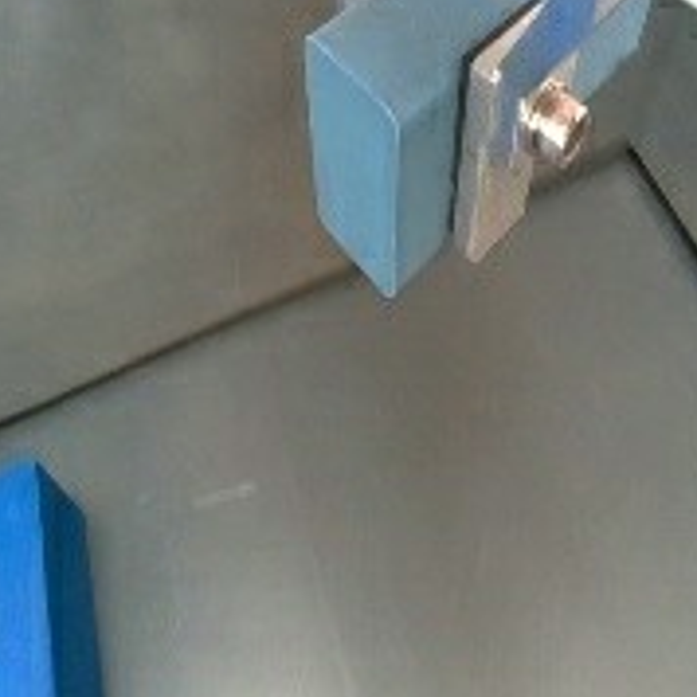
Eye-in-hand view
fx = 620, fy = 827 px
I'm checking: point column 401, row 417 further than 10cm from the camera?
yes
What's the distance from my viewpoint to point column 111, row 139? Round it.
around 30cm
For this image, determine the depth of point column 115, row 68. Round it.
around 29cm
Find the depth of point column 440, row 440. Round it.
around 31cm
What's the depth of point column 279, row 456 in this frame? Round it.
around 31cm
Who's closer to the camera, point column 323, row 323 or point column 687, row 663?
point column 687, row 663
